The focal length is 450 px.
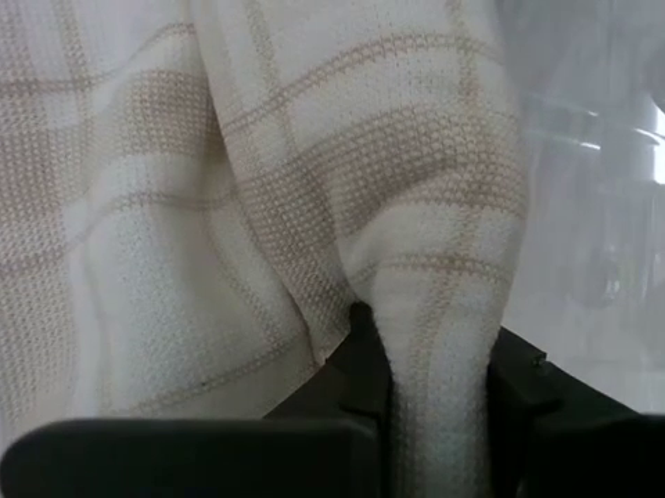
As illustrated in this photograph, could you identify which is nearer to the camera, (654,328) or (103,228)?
(103,228)

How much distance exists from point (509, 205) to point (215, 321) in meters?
0.07

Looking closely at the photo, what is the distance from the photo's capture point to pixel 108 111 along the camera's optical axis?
0.12 meters

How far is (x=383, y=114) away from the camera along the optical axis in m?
0.09

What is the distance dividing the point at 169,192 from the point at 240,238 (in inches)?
0.79

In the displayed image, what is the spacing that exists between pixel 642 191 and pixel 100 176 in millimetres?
181

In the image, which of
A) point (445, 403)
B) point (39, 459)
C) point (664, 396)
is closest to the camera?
point (39, 459)

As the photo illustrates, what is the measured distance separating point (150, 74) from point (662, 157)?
0.602ft

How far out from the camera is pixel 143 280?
106mm

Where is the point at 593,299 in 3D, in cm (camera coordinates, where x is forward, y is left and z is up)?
(15.1, -9.3, -1.8)

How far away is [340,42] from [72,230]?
7.9cm

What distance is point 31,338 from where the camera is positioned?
11.3 centimetres

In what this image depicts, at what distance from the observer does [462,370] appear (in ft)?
0.24

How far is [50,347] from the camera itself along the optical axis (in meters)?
0.11

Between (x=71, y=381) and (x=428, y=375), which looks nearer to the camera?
(x=428, y=375)

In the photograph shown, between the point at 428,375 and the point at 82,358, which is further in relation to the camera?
the point at 82,358

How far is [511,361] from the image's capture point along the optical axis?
0.233ft

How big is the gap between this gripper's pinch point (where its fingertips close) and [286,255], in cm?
3.7

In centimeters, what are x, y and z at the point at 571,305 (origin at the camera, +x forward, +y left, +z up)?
(14.8, -8.3, -2.0)

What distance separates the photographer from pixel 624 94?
165 millimetres

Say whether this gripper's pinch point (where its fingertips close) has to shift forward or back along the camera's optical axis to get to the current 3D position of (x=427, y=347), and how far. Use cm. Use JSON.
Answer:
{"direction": "back", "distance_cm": 3.2}

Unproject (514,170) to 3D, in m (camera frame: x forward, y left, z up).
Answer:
(0.085, -0.036, 0.015)

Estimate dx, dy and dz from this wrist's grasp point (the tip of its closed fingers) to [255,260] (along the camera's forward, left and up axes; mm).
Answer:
(11, 40, 17)

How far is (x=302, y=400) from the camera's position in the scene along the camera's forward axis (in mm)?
63

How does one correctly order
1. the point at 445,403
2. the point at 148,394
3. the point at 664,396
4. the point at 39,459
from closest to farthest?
the point at 39,459 < the point at 445,403 < the point at 148,394 < the point at 664,396

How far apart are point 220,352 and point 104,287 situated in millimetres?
31

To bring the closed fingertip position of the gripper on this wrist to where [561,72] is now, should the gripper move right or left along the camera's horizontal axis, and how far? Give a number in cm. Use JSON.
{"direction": "right", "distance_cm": 6.4}
